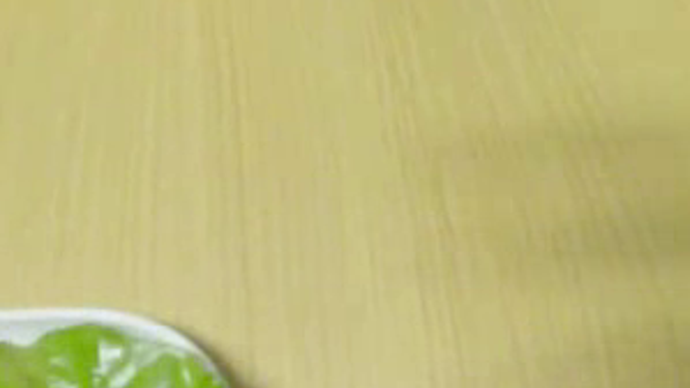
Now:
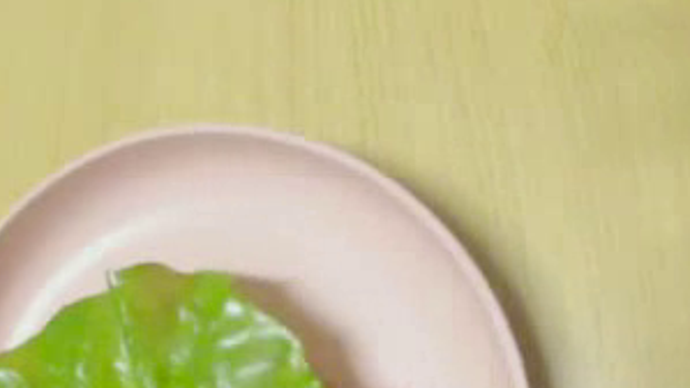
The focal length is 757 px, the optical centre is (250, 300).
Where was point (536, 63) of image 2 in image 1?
out of view
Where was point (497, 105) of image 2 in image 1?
out of view
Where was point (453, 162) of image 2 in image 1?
out of view
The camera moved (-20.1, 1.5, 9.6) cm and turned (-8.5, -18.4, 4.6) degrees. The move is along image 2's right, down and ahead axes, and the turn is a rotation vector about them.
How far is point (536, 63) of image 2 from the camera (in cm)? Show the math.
In image 1: out of view, so can't triangulate
Estimated depth: about 21.7 cm
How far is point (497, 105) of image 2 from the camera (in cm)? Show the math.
In image 1: out of view, so can't triangulate
Estimated depth: about 22.0 cm
